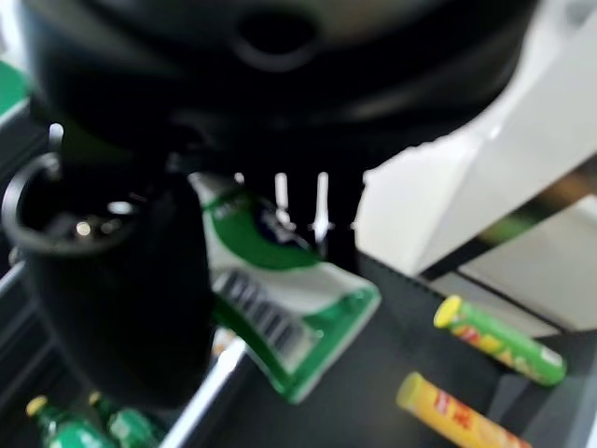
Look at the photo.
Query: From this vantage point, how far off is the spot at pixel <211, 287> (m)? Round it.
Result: 0.08
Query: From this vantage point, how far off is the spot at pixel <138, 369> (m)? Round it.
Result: 0.07
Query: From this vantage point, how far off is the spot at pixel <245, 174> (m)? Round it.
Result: 0.12
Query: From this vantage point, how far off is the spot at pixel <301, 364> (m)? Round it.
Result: 0.08
